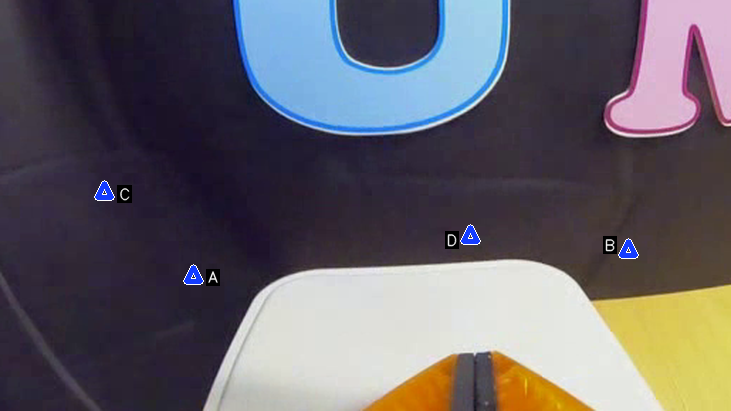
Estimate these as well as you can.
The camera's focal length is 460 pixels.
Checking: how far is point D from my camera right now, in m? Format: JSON {"answer_m": 0.549}
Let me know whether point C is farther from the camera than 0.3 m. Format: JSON {"answer": true}
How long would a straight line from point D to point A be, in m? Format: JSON {"answer_m": 0.423}
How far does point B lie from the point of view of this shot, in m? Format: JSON {"answer_m": 0.532}
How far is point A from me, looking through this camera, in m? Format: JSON {"answer_m": 0.669}
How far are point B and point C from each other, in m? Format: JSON {"answer_m": 0.740}
